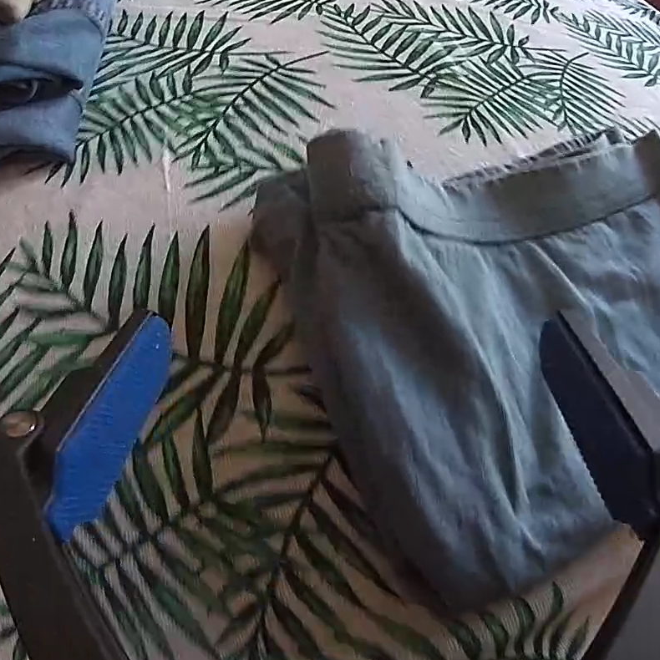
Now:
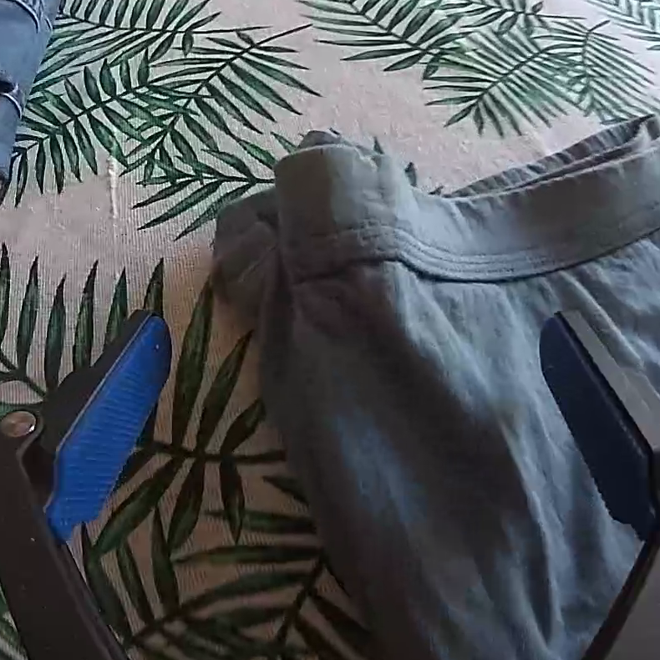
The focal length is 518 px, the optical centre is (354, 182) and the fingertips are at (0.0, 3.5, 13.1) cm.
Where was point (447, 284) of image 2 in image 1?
[433, 237]
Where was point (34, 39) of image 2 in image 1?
[98, 49]
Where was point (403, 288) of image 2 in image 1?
[400, 229]
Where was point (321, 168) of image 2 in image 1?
[341, 144]
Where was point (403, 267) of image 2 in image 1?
[401, 216]
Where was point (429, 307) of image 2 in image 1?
[419, 246]
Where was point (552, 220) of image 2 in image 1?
[520, 202]
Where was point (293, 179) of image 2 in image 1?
[320, 152]
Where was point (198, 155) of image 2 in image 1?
[236, 150]
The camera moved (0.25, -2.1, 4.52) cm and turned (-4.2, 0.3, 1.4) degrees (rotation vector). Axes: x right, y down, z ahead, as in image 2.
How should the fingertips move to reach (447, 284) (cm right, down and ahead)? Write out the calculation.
In image 1: (433, 237)
Lens distortion: small
Corrected for the turn = (433, 237) rotated by (4.2, -0.3, -1.4) degrees = (431, 197)
Parallax in y = 197 - 284 = -87 px
Pixels from centre = 197 - 182 = 15 px
Depth = (focal length * move down - pixels from centre * move ahead) / parallax = (518 * (-2.1) - 15 * 4.52) / (-87) = (-1087.8 - 67.8) / (-87) = -1155.6 / (-87) = 13.3 cm
Right of the camera = (x - centre x) * depth / focal length = (447 - 354) * 13.3 / 518 = 2.4 cm
Down from the camera = (y - centre y) * depth / focal length = (284 - 182) * 13.3 / 518 = 2.6 cm
Offset = (right, down, depth) - fingertips = (2.4, 2.6, 13.3) - (0.0, 3.5, 13.1) = (2.4, -0.9, 0.2) cm
Is that point where the fingertips would close? maybe
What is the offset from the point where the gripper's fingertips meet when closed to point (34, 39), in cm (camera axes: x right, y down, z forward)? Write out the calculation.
In image 1: (98, 49)
Lens distortion: too large to triangulate
Depth ≈ 18.3 cm
Right of the camera ≈ -13.6 cm
Down from the camera ≈ -6.1 cm
Offset = (right, down, depth) - fingertips = (-13.6, -6.1, 18.3) - (0.0, 3.5, 13.1) = (-13.6, -9.6, 5.2) cm
Is that point where the fingertips would close? no
